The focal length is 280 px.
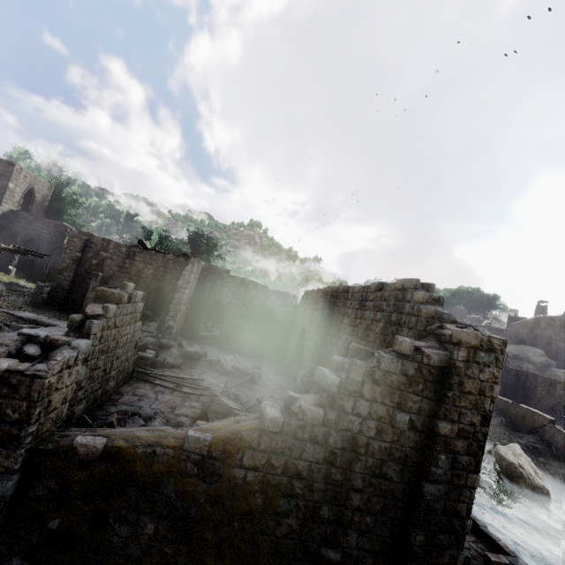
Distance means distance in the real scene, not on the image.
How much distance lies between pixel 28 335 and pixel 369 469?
8.25 meters

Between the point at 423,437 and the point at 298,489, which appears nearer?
the point at 298,489

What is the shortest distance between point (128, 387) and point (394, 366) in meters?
10.6

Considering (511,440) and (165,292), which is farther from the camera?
(511,440)

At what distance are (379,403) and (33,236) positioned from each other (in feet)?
120

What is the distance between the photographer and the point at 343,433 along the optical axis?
21.7 ft

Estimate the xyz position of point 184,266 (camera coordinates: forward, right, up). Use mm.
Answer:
(25125, -8676, 1453)

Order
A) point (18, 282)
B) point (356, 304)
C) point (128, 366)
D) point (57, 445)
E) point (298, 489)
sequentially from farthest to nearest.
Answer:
point (18, 282) → point (356, 304) → point (128, 366) → point (298, 489) → point (57, 445)

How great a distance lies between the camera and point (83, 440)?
562 cm

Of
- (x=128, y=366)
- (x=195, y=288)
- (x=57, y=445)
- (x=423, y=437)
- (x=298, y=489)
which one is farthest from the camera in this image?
(x=195, y=288)

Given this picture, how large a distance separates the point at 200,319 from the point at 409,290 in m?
19.4

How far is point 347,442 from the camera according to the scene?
661 cm

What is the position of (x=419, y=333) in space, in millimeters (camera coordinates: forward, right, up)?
(8680, 4218, -1560)

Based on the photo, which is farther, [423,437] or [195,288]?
[195,288]

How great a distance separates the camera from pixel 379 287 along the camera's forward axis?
11609mm

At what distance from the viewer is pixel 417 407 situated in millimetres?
6887

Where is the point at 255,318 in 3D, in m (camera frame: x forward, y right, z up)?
(25.91, -2.47, -3.28)

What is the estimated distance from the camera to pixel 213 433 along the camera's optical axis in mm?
6297

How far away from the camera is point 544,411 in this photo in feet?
125

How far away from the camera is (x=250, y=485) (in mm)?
6195

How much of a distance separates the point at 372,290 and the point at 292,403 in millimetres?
6883

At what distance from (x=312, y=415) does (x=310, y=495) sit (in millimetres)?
1800

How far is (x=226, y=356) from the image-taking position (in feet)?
62.6
